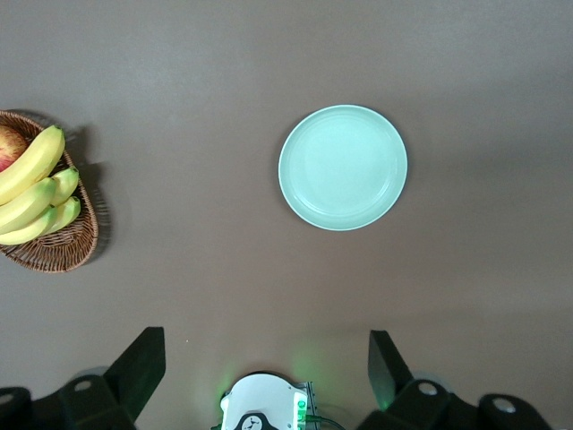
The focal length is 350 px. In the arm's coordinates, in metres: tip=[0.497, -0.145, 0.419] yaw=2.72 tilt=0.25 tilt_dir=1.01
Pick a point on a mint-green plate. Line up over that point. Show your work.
Mint-green plate: pixel (343, 163)
Spot straight below the gripper: (291, 173)
Gap right in the image ≈ 0.083 m
Gap up in the image ≈ 0.014 m
Image right, in the arm's axes = (cos(yaw), sin(yaw)) = (cos(2.72), sin(2.72)) = (-0.912, 0.409)
Image up, in the arm's axes = (-sin(yaw), cos(yaw)) = (-0.409, -0.912)
Move = gap right · image right + gap up · image up = 0.083 · (-0.912, 0.409) + 0.014 · (-0.409, -0.912) = (-0.081, 0.021) m
Target = tip + move = (0.497, -0.145) + (-0.081, 0.021) = (0.416, -0.124) m
Length of the move = √((-0.081)² + 0.021²) = 0.084 m
Lined up before the move (within 0.02 m)? 0.084 ≥ 0.02, so no
